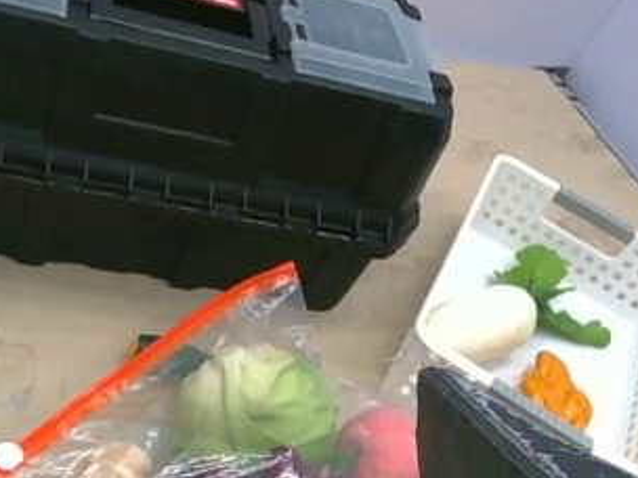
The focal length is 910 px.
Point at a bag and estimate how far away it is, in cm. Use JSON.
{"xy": [223, 466], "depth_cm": 48.1}
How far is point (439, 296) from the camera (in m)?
0.794
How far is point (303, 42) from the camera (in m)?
0.614
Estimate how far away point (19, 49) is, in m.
0.544
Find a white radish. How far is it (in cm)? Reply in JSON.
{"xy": [483, 321], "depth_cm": 71.8}
